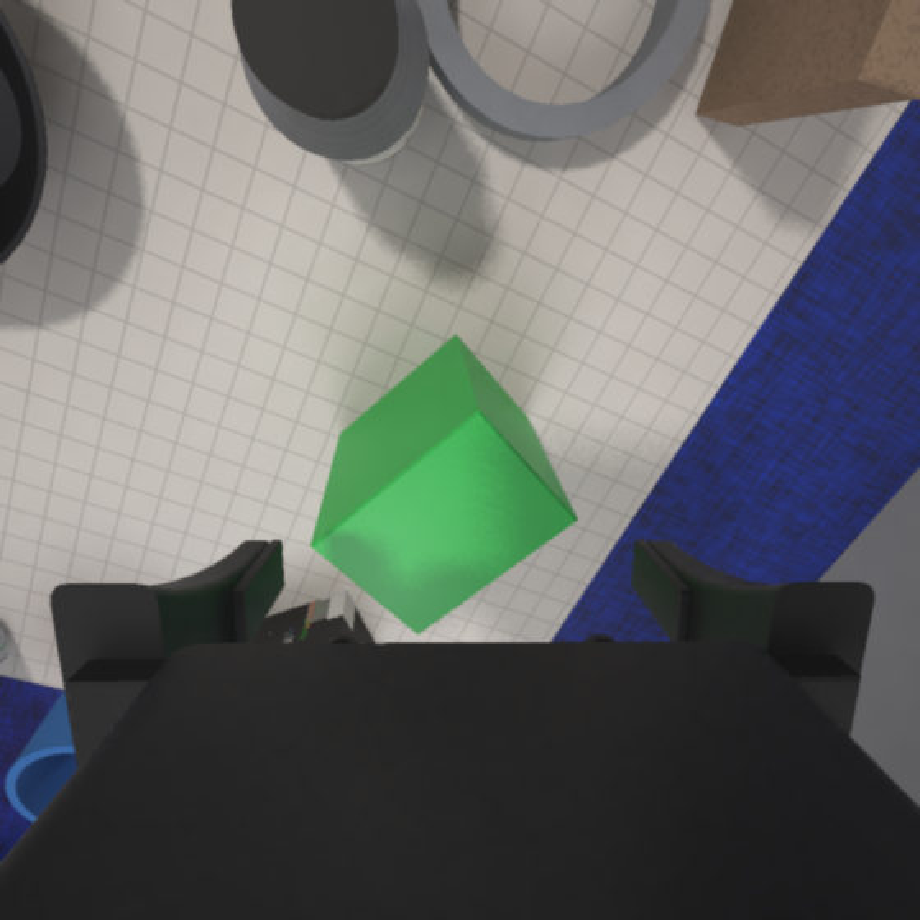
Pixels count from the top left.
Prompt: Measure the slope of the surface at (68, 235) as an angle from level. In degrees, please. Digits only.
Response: 0

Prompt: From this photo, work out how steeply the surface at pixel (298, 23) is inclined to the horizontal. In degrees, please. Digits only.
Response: 0

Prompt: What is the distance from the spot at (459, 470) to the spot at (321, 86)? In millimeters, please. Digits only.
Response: 100

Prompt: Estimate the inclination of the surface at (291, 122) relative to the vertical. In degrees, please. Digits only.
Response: 22

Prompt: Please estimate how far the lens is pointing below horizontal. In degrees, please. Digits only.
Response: 64

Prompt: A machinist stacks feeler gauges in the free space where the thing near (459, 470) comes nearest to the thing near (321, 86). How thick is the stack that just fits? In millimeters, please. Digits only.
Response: 70

